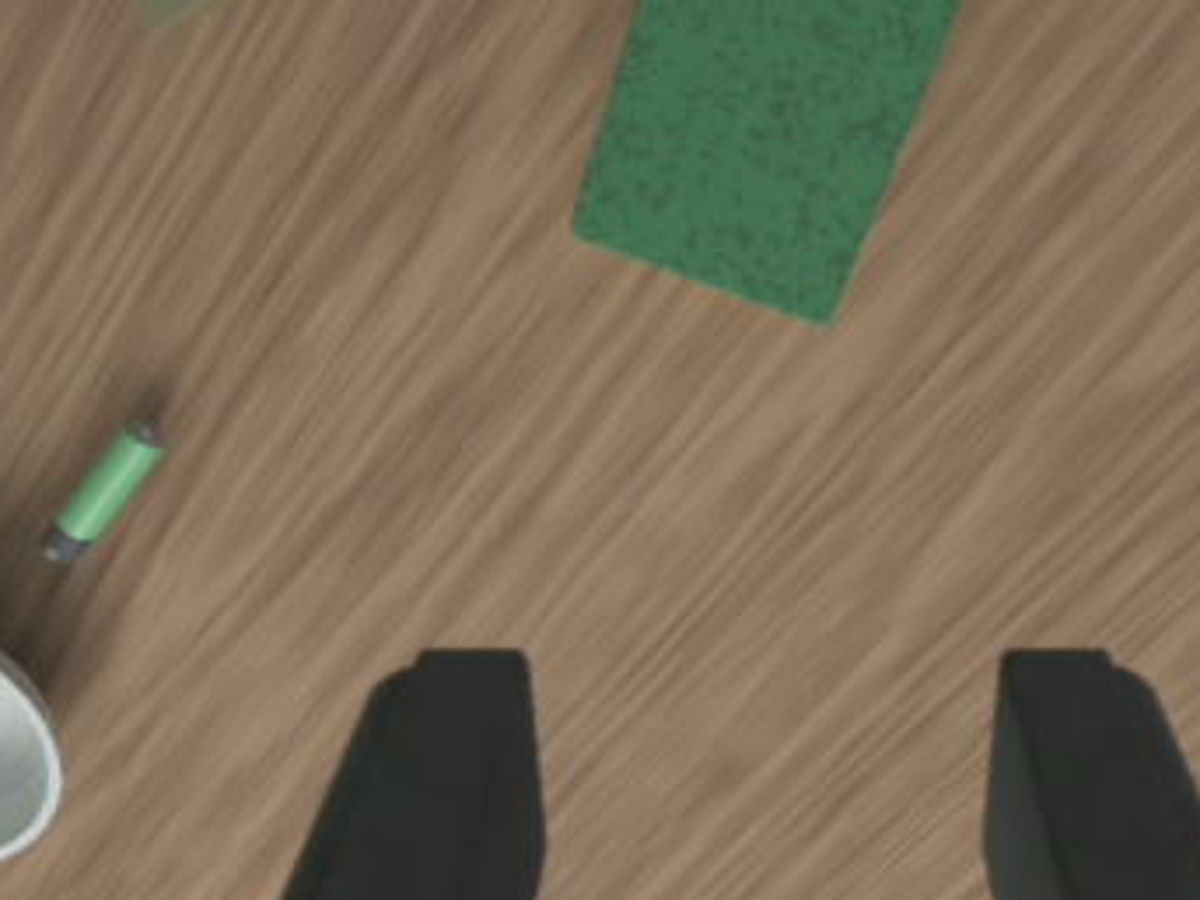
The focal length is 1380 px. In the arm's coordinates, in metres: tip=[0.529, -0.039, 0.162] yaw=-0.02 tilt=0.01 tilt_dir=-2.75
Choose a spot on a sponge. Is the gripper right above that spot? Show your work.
Sponge: pixel (764, 110)
Spot straight below the gripper: (774, 120)
Gap right in the picture ≈ -0.002 m
Gap up in the picture ≈ 0.002 m
Picture right, in the arm's axes = (cos(yaw), sin(yaw)) = (cos(-0.02), sin(-0.02)) = (1.000, -0.020)
Picture up, in the arm's axes = (-sin(yaw), cos(yaw)) = (0.020, 1.000)
Move = gap right · picture right + gap up · picture up = -0.002 · (1.000, -0.020) + 0.002 · (0.020, 1.000) = (-0.002, 0.002) m
New position = tip + move = (0.529, -0.039) + (-0.002, 0.002) = (0.527, -0.037) m
Length of the move = √((-0.002)² + 0.002²) = 0.003 m
Lined up (within 0.02 m)? 0.003 < 0.02, so yes
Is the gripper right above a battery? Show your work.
Battery: pixel (103, 492)
Spot straight below the gripper: (774, 120)
Gap right in the picture ≈ -0.165 m
Gap up in the picture ≈ -0.095 m
Picture right, in the arm's axes = (cos(yaw), sin(yaw)) = (cos(-0.02), sin(-0.02)) = (1.000, -0.020)
Picture up, in the arm's axes = (-sin(yaw), cos(yaw)) = (0.020, 1.000)
Move = gap right · picture right + gap up · picture up = -0.165 · (1.000, -0.020) + (-0.095) · (0.020, 1.000) = (-0.167, -0.092) m
New position = tip + move = (0.529, -0.039) + (-0.167, -0.092) = (0.362, -0.131) m
Length of the move = √((-0.167)² + (-0.092)²) = 0.191 m
Lined up (within 0.02 m)? 0.191 ≥ 0.02, so no
